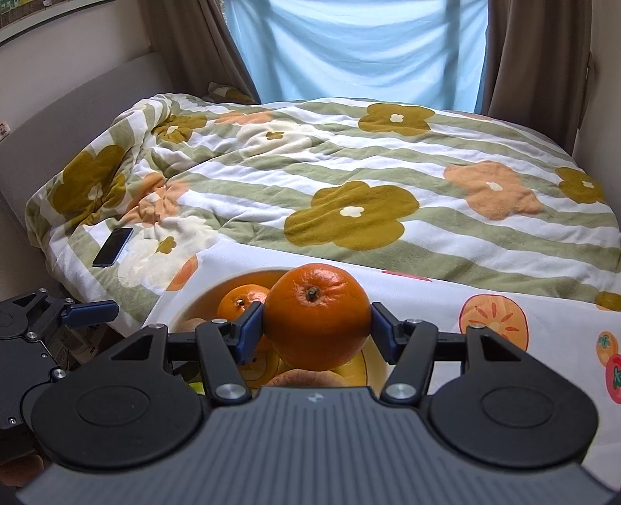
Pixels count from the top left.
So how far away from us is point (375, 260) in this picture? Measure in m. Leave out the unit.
0.530
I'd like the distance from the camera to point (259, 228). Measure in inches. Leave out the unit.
26.1
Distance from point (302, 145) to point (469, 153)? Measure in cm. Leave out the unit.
54.0
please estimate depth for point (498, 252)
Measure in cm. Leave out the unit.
52.8
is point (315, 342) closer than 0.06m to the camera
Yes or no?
no
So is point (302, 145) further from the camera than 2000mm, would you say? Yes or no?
no
